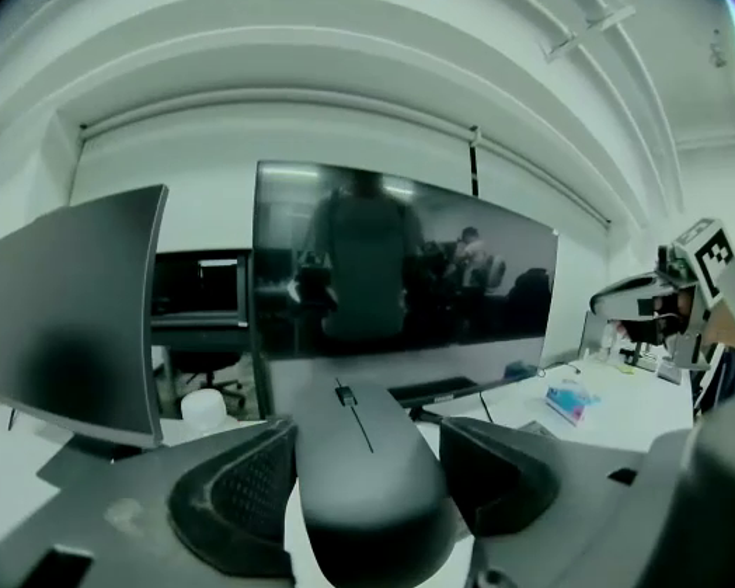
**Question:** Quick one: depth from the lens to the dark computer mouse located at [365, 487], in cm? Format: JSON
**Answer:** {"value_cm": 5.7}

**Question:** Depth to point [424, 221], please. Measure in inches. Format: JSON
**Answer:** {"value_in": 11.9}

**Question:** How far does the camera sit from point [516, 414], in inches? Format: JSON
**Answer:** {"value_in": 16.9}

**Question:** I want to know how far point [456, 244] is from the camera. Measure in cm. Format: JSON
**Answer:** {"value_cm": 32.2}

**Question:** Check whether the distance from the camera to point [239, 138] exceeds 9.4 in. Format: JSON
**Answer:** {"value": true}

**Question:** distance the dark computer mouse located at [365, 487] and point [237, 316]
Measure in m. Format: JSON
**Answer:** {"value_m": 0.735}

